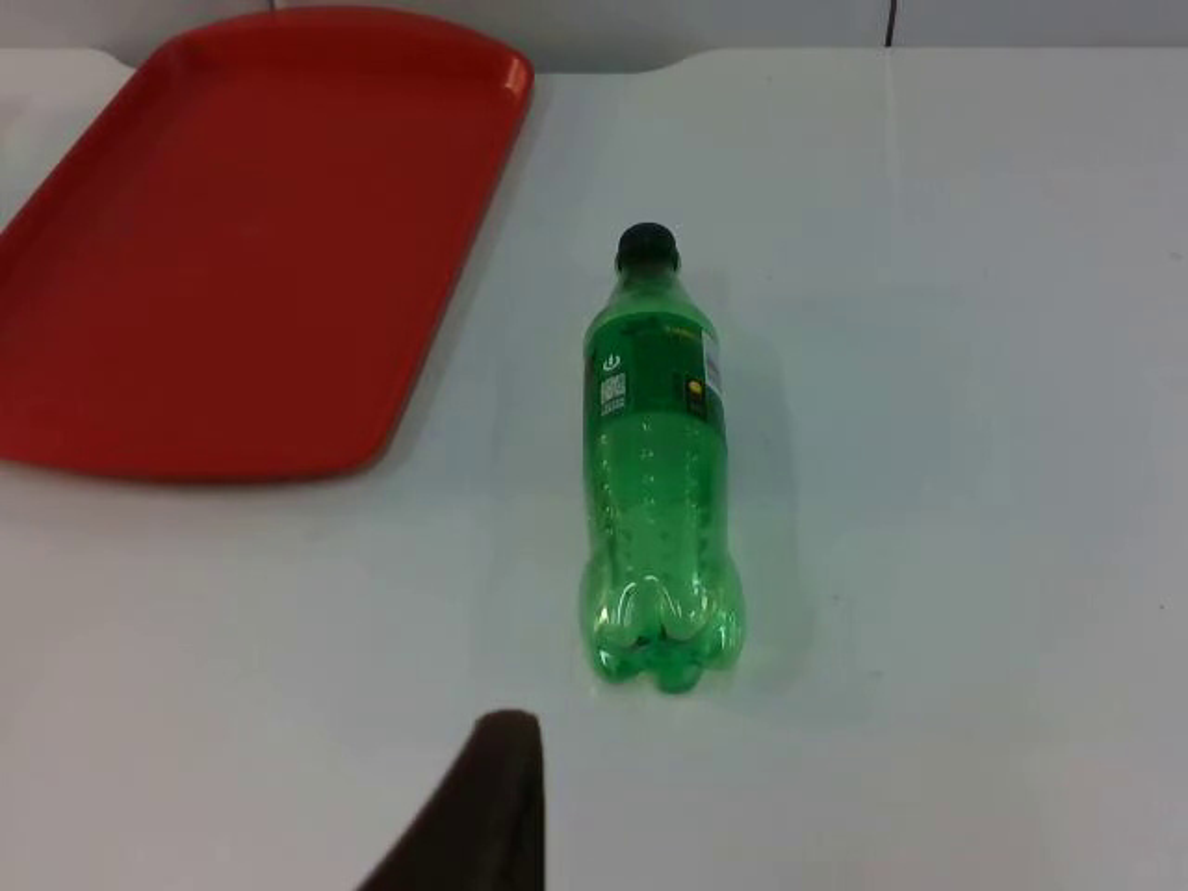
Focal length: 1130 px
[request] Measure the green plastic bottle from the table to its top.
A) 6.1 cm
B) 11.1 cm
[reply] A) 6.1 cm
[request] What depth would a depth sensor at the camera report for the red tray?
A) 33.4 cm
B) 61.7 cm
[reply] B) 61.7 cm
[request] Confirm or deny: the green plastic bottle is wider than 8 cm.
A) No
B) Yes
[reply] A) No
